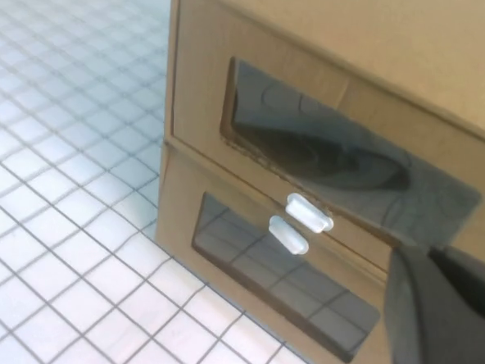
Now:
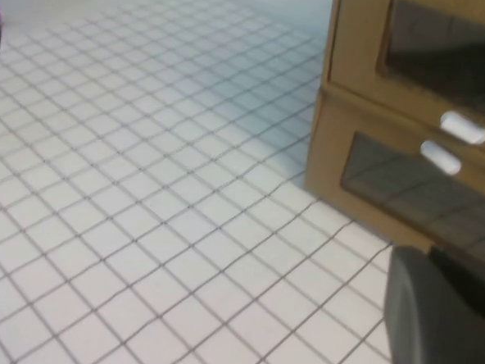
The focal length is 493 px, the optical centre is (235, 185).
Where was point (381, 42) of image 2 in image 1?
[223, 105]
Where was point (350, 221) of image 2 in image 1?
[203, 285]
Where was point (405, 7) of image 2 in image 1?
[245, 72]
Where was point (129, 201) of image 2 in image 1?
out of view
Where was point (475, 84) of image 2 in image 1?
[323, 167]
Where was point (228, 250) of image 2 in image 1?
[54, 333]
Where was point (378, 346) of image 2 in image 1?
out of view
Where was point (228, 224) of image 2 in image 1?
[57, 295]
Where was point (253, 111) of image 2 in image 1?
[107, 137]
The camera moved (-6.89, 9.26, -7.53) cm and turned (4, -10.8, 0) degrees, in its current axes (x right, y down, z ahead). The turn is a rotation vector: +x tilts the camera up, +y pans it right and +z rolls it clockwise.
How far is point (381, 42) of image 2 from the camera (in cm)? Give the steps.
Match in image 1: (223, 105)
Lens distortion: small
Without the rotation = (223, 105) rotated by (-4, 10.8, 0) degrees = (316, 139)
Shift in y = 139 − 42 = 97 px
Pixels from centre = 139 − 185 = -46 px
Depth = (focal length × move down − pixels from centre × move ahead) / shift = (493 × 9.26 − (-46) × (-7.53)) / 97 = (4565.18 − 346.38) / 97 = 4218.8 / 97 = 43.5 cm
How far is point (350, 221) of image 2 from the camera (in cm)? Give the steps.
Match in image 1: (203, 285)
Lens distortion: small
Without the rotation = (203, 285) rotated by (-4, 10.8, 0) degrees = (297, 322)
Shift in y = 322 − 221 = 101 px
Pixels from centre = 322 − 185 = 137 px
Depth = (focal length × move down − pixels from centre × move ahead) / shift = (493 × 9.26 − 137 × (-7.53)) / 101 = (4565.18 − (-1031.61)) / 101 = 5596.79 / 101 = 55.4 cm
